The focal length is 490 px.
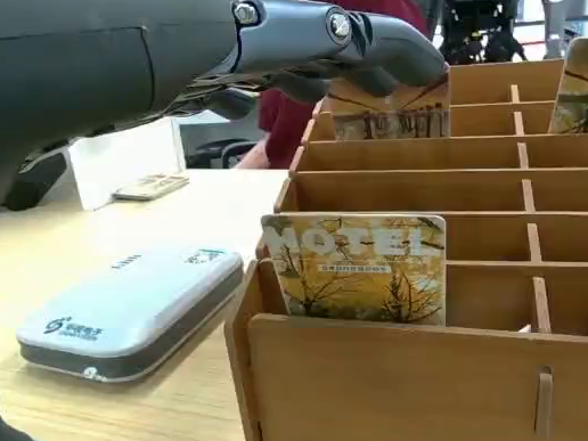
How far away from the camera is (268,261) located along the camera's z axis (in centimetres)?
19.2

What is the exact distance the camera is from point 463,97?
0.846ft

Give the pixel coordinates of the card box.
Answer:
(508,390)

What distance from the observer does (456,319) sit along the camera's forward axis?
17.5 cm

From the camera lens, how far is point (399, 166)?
23.5 cm

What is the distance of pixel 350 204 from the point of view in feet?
0.747
